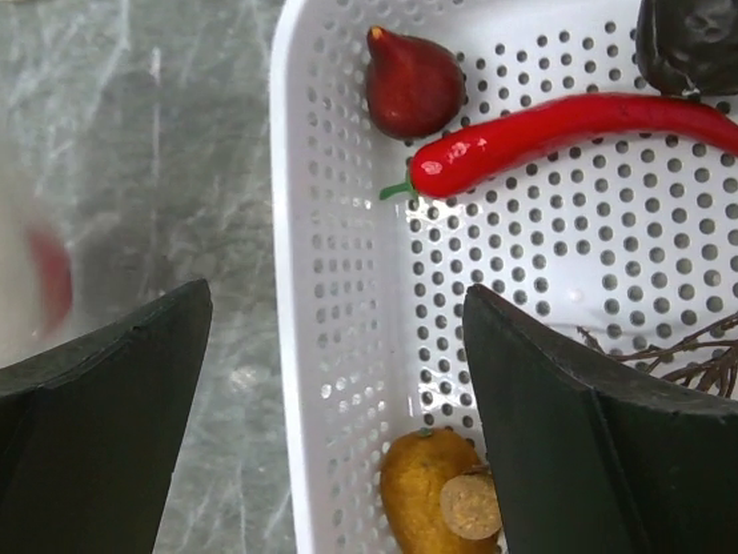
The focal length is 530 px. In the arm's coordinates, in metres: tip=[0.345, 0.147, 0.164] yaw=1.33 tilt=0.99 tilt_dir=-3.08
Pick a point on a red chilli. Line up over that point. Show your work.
Red chilli: at (481, 151)
Going straight down, the gripper lands at: (454, 277)
Offset right in the image: about 0.020 m
Offset up in the image: about 0.062 m
Image right, in the arm's axes = (cos(yaw), sin(yaw)) = (cos(1.33), sin(1.33)) = (0.238, 0.971)
Image up, in the arm's axes = (-sin(yaw), cos(yaw)) = (-0.971, 0.238)
Move = offset right * image right + offset up * image up = 0.020 * (0.238, 0.971) + 0.062 * (-0.971, 0.238) = (-0.055, 0.034) m
New position = tip + move = (0.345, 0.147) + (-0.055, 0.034) = (0.290, 0.181) m
Distance to move = sqrt((-0.055)^2 + 0.034^2) = 0.065 m
Lined up already (within 0.02 m)? 0.065 >= 0.02, so no
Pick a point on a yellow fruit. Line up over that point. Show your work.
Yellow fruit: at (425, 457)
Going straight down, the gripper lands at: (454, 277)
Offset right in the image: about -0.005 m
Offset up in the image: about -0.085 m
Image right, in the arm's axes = (cos(yaw), sin(yaw)) = (cos(1.33), sin(1.33)) = (0.238, 0.971)
Image up, in the arm's axes = (-sin(yaw), cos(yaw)) = (-0.971, 0.238)
Move = offset right * image right + offset up * image up = -0.005 * (0.238, 0.971) + (-0.085) * (-0.971, 0.238) = (0.081, -0.025) m
New position = tip + move = (0.345, 0.147) + (0.081, -0.025) = (0.426, 0.122) m
Distance to move = sqrt(0.081^2 + (-0.025)^2) = 0.085 m
Lined up already (within 0.02 m)? 0.085 >= 0.02, so no
